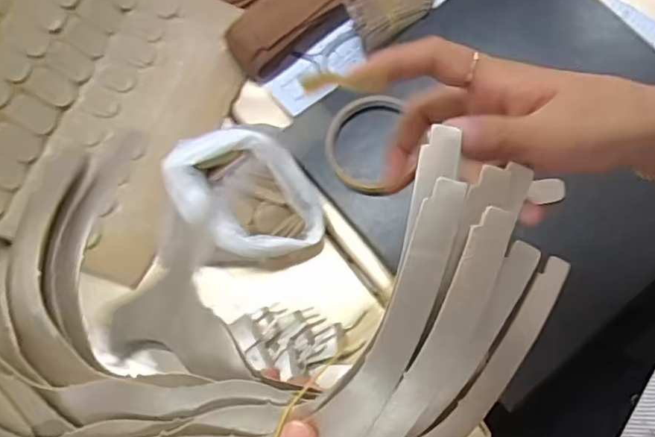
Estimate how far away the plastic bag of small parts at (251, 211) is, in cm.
48.4
